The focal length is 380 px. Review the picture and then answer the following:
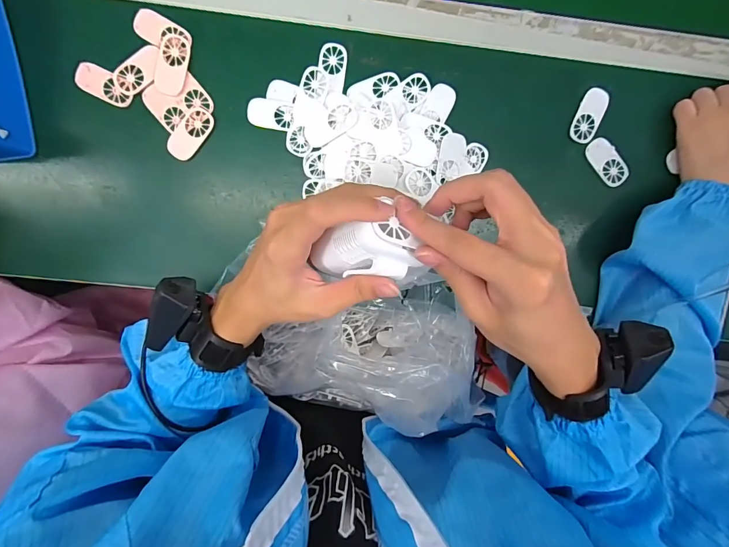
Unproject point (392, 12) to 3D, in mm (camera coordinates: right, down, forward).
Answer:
(30, -276, 404)

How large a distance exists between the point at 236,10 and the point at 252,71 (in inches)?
2.47

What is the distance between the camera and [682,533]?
0.336 meters

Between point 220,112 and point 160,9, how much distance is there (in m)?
0.114

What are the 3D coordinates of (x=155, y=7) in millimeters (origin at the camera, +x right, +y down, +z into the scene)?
(-213, -271, 389)

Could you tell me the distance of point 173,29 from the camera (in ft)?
1.279

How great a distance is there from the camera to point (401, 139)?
399mm

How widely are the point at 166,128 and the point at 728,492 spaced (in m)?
0.632

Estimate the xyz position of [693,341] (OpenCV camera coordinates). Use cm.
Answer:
(35.1, 7.2, 40.3)

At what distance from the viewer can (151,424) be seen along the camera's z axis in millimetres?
333

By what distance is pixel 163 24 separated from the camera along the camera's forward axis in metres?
0.390

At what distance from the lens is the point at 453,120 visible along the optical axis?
416mm

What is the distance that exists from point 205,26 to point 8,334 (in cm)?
39.1

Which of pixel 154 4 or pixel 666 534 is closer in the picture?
pixel 666 534

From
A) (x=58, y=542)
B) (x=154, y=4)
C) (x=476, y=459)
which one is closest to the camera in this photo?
(x=58, y=542)

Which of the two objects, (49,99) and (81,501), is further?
(49,99)

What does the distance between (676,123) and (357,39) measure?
361 millimetres

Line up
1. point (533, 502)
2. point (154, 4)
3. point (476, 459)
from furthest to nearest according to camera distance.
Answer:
point (154, 4) > point (476, 459) > point (533, 502)

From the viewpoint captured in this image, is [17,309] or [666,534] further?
[17,309]

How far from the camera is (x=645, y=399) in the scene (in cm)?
38.2

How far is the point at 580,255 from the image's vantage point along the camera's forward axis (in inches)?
18.03

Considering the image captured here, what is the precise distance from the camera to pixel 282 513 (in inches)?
8.82

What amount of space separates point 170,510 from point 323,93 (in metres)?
0.383
